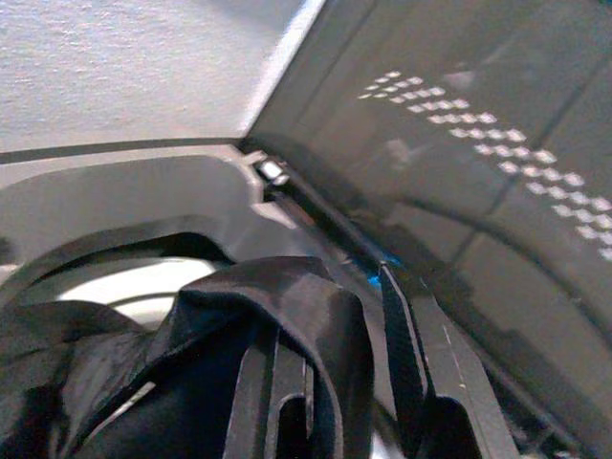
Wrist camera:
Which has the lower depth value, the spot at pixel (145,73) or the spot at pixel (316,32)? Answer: spot at pixel (316,32)
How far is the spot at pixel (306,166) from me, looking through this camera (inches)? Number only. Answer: 14.3
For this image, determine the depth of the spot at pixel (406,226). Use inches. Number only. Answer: 12.5
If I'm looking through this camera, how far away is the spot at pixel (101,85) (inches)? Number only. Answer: 15.6
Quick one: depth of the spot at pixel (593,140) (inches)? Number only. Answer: 9.5
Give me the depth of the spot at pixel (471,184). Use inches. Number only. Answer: 11.2
